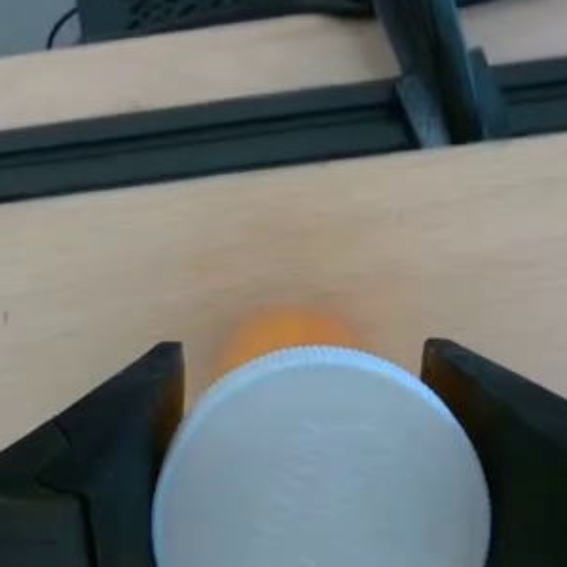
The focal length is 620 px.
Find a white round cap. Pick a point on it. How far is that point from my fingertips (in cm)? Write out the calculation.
Where the fingertips would meet: at (302, 371), depth ≈ 11.0 cm
White round cap: at (321, 493), depth ≈ 7.9 cm
Forward = object depth − fingertip depth = 7.9 − 11.0 = -3.1 cm
Right of the fingertips ≈ 0.0 cm
Down from the fingertips ≈ 1.0 cm
Distance = √(forward² + right² + down²) = √((-3.1)² + 0.0² + 1.0²) = 3.3 cm
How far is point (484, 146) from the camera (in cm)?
14.3
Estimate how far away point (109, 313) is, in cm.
15.0
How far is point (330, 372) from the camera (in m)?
0.08
